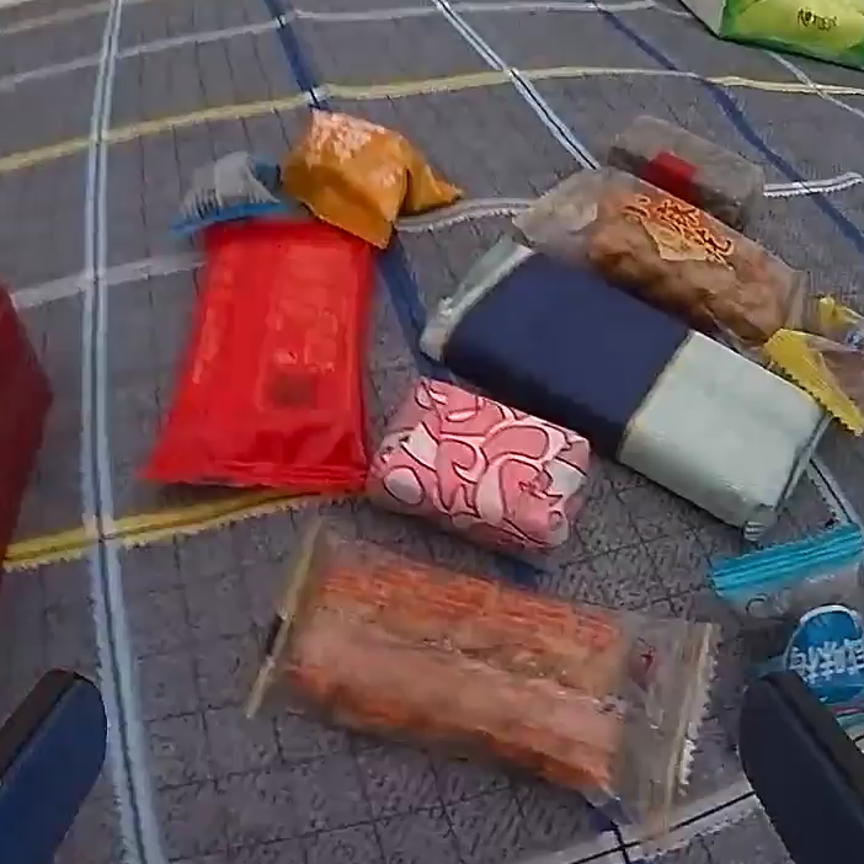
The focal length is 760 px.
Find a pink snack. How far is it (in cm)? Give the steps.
Pixel: (500, 474)
Opposite edges: (386, 433), (579, 507)
Span in pixels = √((579 - 386)² + (507 - 433)²) = 207 px
Real span ≈ 6.0 cm
Distance = focal length · real span / span in pixels = 760 · 6.0 / 207 = 22.0 cm
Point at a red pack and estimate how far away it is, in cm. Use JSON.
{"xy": [233, 425], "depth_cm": 24.2}
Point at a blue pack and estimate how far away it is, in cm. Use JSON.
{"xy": [828, 652], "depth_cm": 17.9}
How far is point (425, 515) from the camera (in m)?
0.22
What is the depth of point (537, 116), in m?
0.41
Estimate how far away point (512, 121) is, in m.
0.41
